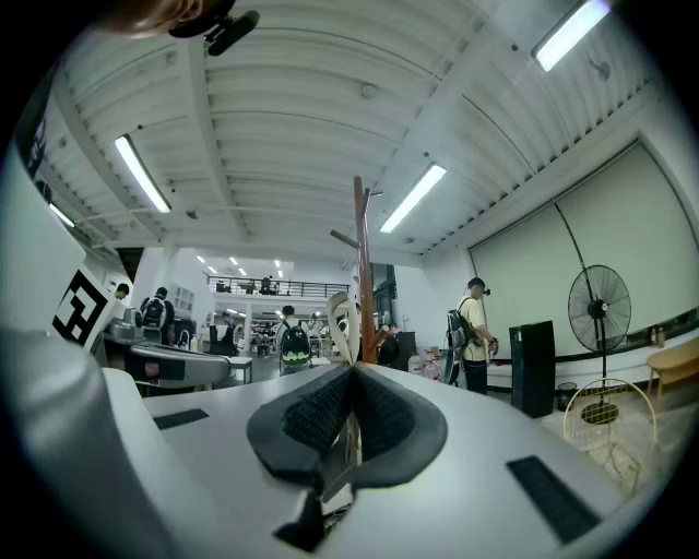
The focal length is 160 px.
pixel (343, 212) depth from viewpoint: 9.1 feet
pixel (304, 197) depth from viewpoint: 7.8 feet
pixel (471, 248) depth from viewpoint: 10.0 feet
